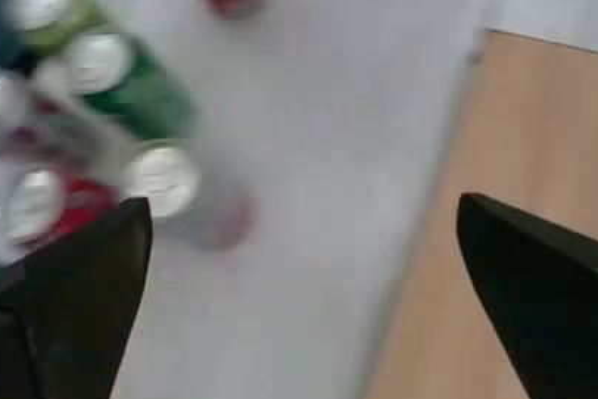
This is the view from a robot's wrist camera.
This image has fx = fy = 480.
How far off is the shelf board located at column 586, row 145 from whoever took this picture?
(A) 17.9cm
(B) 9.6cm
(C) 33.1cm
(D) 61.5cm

C

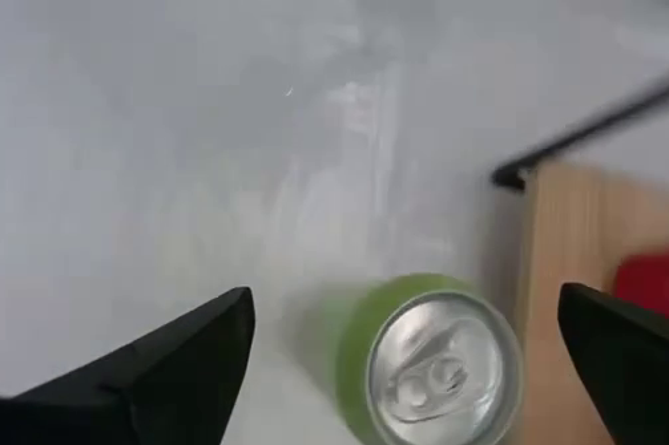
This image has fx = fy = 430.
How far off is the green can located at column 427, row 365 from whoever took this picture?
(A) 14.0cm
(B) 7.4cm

A

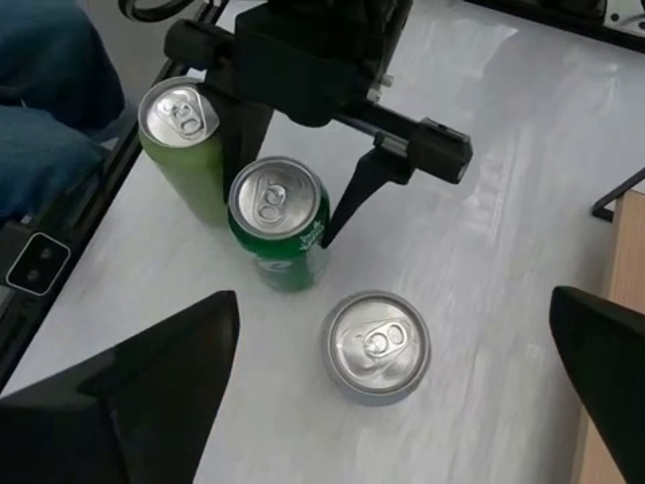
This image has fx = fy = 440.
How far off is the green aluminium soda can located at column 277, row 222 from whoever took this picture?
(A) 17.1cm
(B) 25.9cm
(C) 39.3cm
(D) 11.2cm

B

